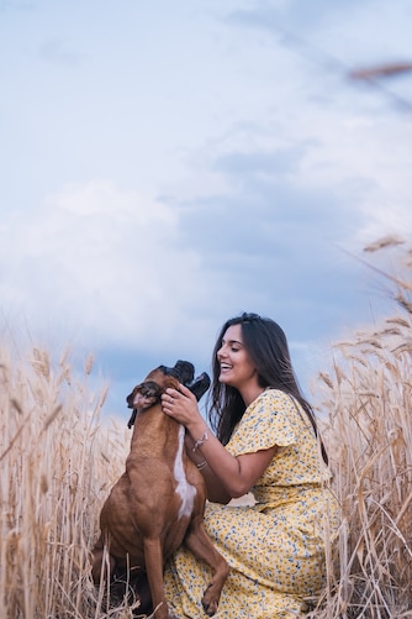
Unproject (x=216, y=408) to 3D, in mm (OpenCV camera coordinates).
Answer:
(62, 581, 4755)

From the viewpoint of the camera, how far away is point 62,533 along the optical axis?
3674mm

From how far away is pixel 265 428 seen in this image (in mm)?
3992

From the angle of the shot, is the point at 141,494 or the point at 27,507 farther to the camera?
the point at 141,494

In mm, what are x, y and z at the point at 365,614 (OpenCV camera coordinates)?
(746, 1424, 3733)

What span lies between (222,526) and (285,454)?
0.48 meters

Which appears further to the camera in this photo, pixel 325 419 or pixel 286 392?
pixel 325 419

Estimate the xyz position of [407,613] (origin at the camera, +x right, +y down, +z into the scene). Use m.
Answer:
(0.79, 1.19, 3.14)

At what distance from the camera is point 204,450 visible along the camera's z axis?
393 cm

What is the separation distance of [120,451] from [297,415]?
2958 mm

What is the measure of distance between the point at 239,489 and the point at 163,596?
0.61 m

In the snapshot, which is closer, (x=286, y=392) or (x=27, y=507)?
(x=27, y=507)

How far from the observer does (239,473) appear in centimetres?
392

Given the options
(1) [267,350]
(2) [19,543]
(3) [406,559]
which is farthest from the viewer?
(1) [267,350]

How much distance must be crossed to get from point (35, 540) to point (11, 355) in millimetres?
710

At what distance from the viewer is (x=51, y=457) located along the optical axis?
3249 millimetres

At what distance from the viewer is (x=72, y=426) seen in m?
4.01

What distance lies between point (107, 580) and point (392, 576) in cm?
130

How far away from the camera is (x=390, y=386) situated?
3971 millimetres

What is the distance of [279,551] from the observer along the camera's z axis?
386cm

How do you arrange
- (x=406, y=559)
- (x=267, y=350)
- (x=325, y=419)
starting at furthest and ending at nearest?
(x=325, y=419)
(x=267, y=350)
(x=406, y=559)

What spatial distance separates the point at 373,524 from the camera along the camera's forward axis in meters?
3.87

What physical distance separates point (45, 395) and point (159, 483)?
74 centimetres
